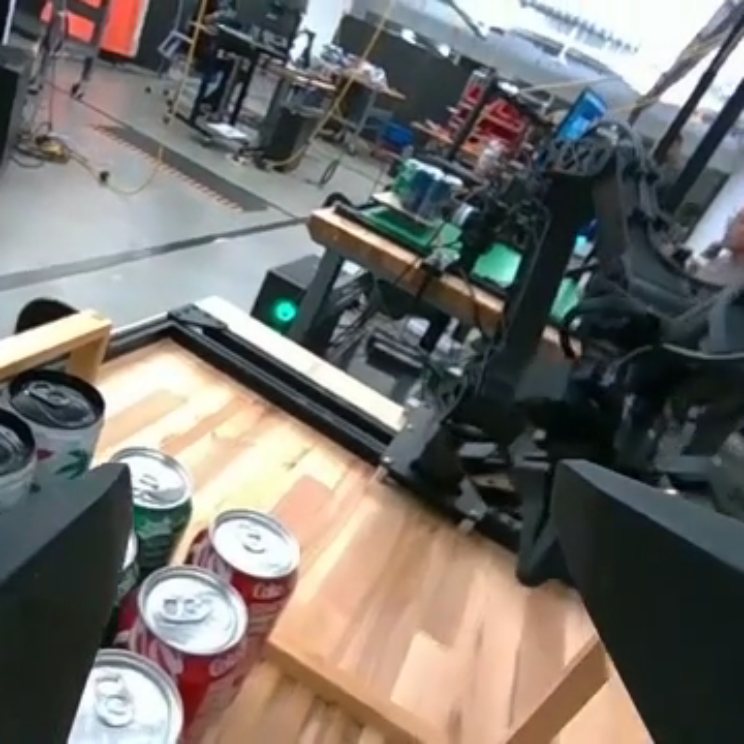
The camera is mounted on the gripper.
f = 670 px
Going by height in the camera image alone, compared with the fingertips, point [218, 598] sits lower.
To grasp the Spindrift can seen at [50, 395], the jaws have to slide left.
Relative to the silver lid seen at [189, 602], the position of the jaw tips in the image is higher.
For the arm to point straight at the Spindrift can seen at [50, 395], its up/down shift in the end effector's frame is 0.082 meters down.
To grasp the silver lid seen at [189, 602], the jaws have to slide left.
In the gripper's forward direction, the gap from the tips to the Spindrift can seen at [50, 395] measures 0.251 meters.
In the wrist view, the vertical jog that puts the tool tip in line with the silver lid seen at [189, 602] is 0.166 meters down.
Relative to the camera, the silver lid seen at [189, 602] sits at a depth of 0.337 meters.
